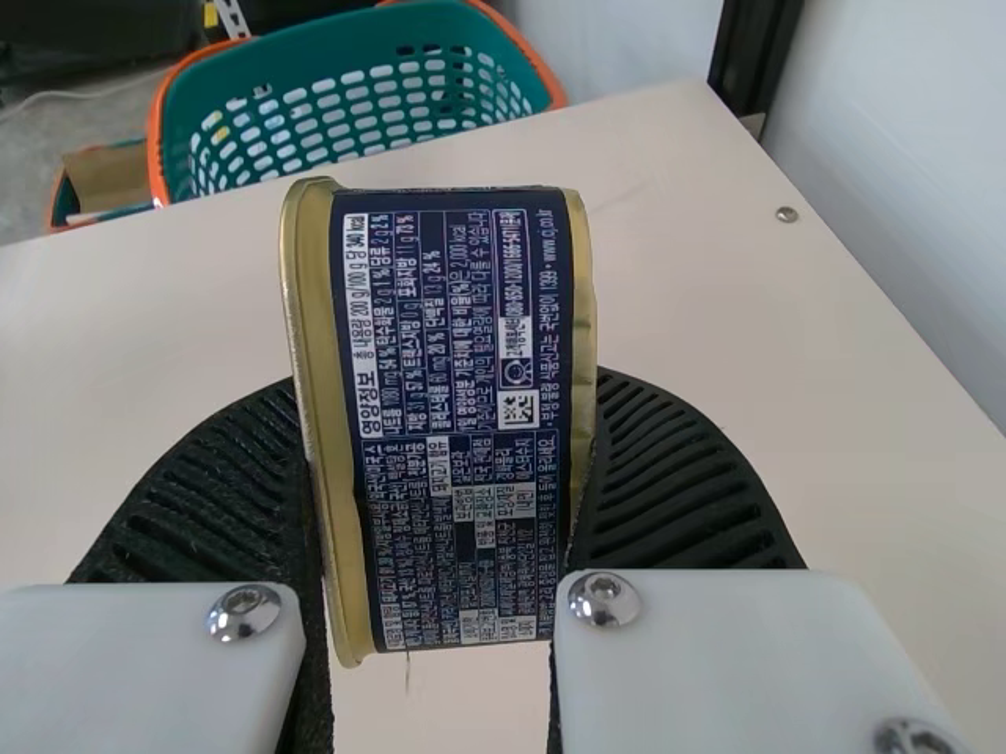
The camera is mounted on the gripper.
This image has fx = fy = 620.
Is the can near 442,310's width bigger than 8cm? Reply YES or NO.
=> NO.
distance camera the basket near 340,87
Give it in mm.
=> ~714mm.
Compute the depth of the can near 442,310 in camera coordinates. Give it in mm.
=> ~92mm.
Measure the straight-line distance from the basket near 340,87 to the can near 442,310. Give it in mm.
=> ~725mm.
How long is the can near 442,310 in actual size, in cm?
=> ~7.7cm.
